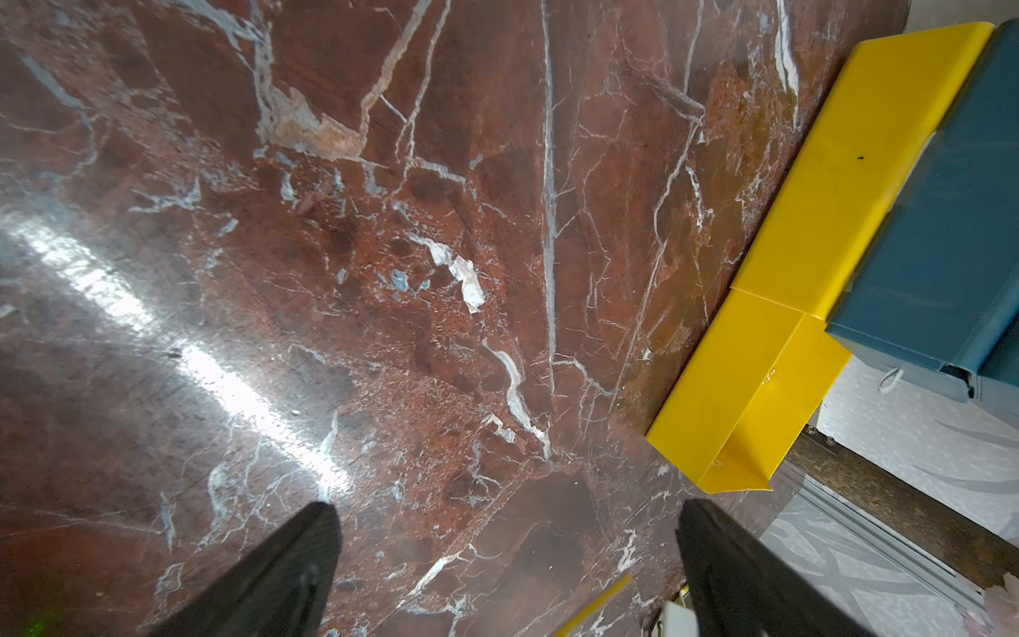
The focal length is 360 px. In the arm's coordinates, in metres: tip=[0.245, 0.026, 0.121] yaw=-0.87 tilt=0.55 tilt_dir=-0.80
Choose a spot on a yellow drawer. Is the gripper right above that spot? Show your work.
Yellow drawer: pixel (739, 397)
Spot straight below the gripper: (392, 339)
Gap right in the image ≈ 0.257 m
Gap up in the image ≈ -0.096 m
Image right, in the arm's axes = (cos(yaw), sin(yaw)) = (cos(-0.87), sin(-0.87)) = (0.645, -0.764)
Image up, in the arm's axes = (-sin(yaw), cos(yaw)) = (0.764, 0.645)
Move = gap right · image right + gap up · image up = 0.257 · (0.645, -0.764) + (-0.096) · (0.764, 0.645) = (0.092, -0.258) m
Goal = tip + move = (0.245, 0.026) + (0.092, -0.258) = (0.337, -0.232) m
Distance to move = √(0.092² + (-0.258)²) = 0.274 m
Lined up (within 0.02 m)? 0.274 ≥ 0.02, so no
